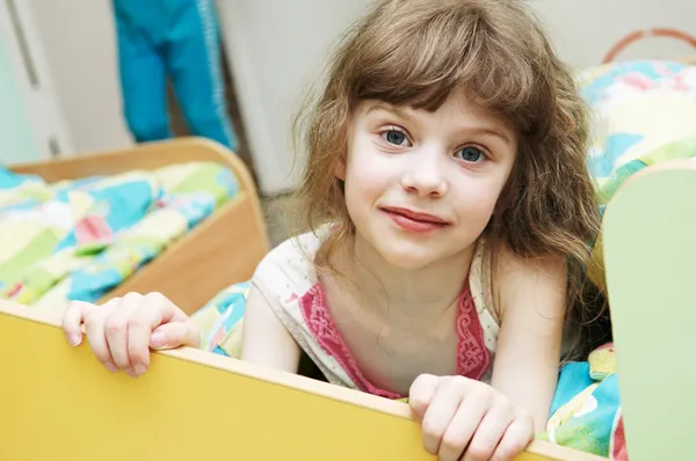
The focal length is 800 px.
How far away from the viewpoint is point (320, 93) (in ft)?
3.02

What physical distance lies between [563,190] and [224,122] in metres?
1.71

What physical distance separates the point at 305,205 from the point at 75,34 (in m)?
2.08

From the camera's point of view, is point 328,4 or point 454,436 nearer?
point 454,436

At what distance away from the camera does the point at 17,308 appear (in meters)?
0.74

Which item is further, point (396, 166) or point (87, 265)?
point (87, 265)

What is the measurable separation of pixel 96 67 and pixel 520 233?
2253 millimetres

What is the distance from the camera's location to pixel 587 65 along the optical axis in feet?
6.44

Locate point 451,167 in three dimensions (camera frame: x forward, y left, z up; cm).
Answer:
(74, -10, 6)

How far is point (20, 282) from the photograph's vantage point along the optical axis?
1.34m

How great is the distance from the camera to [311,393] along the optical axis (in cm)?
59

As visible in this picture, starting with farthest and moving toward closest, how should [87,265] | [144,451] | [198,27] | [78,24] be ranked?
[78,24], [198,27], [87,265], [144,451]

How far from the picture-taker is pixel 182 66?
91.4 inches

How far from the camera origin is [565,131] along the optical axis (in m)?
0.83

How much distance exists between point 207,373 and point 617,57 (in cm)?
159

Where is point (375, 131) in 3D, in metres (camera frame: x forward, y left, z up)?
(0.79, -0.03, 0.10)

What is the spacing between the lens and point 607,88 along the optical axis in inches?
51.7

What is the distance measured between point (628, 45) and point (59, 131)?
1806 mm

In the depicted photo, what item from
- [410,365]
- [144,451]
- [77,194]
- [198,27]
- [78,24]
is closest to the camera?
[144,451]

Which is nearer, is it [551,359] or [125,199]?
[551,359]

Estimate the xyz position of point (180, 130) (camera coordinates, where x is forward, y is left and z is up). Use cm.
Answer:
(276, 58, 35)

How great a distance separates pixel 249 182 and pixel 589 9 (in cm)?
92

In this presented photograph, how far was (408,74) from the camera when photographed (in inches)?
29.4
